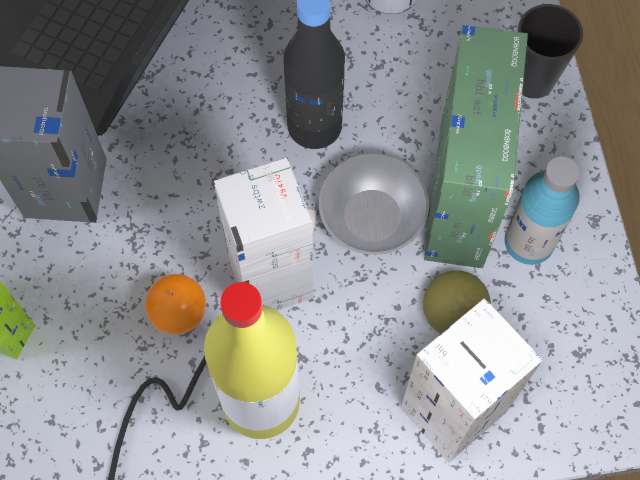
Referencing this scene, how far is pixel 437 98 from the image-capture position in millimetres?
1197

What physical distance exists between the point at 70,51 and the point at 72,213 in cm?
20.1

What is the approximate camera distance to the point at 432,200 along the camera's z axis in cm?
111.7

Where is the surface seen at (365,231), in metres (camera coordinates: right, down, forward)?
(0.047, -0.009, 1.133)

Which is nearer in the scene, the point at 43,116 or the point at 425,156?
the point at 43,116

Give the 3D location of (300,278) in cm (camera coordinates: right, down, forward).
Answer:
(-1.9, 3.7, 104.2)

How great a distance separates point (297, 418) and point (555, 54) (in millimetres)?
482

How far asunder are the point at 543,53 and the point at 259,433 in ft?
1.700

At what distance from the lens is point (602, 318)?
1.101 meters

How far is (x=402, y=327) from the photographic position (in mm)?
1098

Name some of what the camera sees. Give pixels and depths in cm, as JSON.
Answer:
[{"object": "box", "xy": [476, 146], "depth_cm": 96.0}]

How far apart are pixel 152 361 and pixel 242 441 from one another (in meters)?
0.122

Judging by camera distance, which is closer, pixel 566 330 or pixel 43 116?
pixel 43 116

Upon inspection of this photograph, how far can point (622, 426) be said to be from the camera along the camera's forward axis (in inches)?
41.73

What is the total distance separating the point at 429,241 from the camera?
107.6cm

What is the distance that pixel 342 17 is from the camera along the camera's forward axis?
1237mm

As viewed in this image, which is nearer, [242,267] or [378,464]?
[242,267]

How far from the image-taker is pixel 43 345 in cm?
109.0
